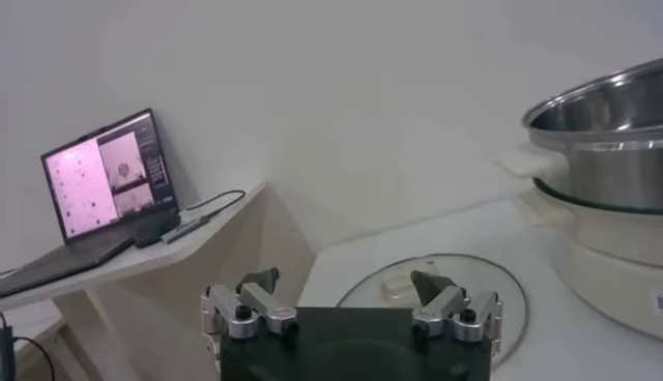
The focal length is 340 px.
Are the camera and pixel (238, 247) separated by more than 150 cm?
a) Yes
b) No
b

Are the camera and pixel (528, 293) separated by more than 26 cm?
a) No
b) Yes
b

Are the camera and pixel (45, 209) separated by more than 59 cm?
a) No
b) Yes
b

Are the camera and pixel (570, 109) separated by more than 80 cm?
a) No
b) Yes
a

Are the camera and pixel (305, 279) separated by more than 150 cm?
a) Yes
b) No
b

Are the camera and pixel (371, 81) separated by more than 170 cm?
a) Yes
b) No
b

